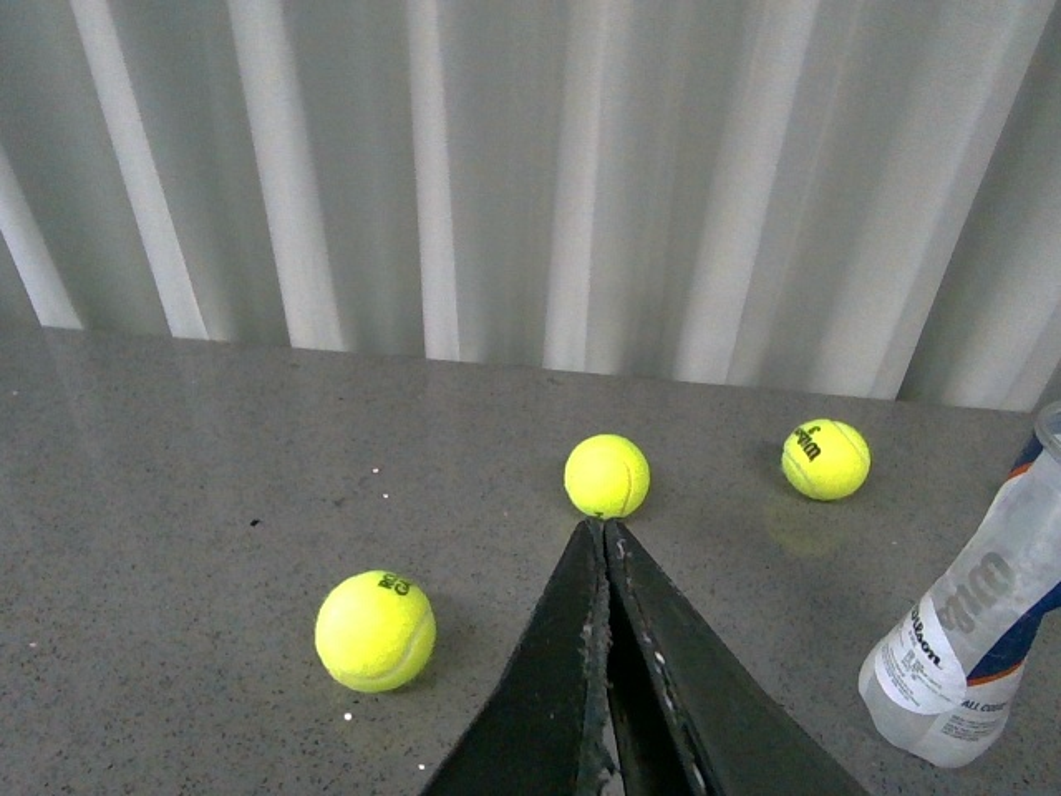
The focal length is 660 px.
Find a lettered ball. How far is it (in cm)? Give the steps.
Location: (826, 455)
Edges: (825, 420), (825, 499)
Span in the image = 499 - 420 = 79 px
Actual span ~ 6.5 cm
Depth = focal length * actual span / span in the image = 660 * 6.5 / 79 = 54.3 cm
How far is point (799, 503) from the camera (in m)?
0.56
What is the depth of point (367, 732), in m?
0.36
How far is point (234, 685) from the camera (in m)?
0.38
